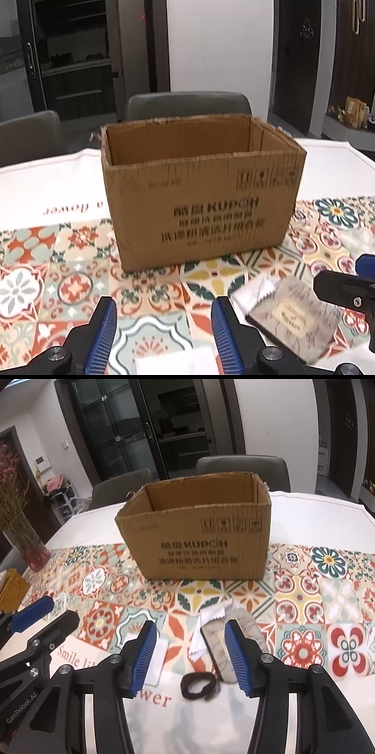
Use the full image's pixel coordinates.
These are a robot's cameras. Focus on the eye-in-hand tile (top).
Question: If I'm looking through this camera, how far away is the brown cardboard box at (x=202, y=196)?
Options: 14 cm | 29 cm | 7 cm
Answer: 29 cm

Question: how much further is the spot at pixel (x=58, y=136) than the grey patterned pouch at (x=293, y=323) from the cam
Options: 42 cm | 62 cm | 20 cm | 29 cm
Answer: 42 cm

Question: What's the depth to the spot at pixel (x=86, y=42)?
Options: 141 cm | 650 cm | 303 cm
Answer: 303 cm

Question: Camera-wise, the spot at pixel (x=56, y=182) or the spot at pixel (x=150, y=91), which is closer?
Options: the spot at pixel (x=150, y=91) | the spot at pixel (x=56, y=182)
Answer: the spot at pixel (x=56, y=182)

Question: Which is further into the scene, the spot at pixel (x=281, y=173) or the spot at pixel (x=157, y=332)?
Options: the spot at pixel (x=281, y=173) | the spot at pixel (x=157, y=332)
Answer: the spot at pixel (x=281, y=173)

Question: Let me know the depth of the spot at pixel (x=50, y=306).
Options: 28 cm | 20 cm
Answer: 28 cm

